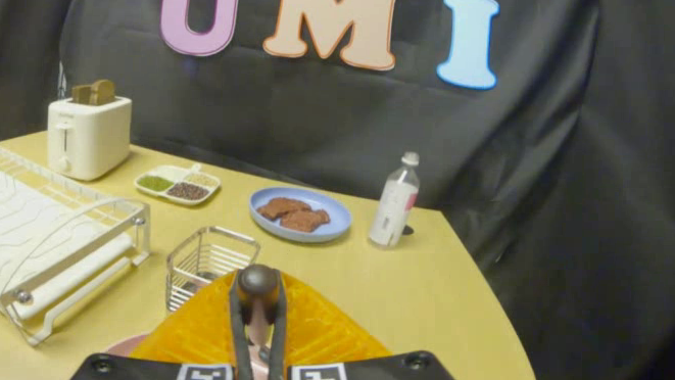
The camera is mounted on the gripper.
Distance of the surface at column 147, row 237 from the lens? 397 mm.
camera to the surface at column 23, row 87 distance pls 669 mm.
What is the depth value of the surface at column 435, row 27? 770 mm.
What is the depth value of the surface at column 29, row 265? 282 mm.
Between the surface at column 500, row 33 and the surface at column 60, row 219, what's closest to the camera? The surface at column 60, row 219.
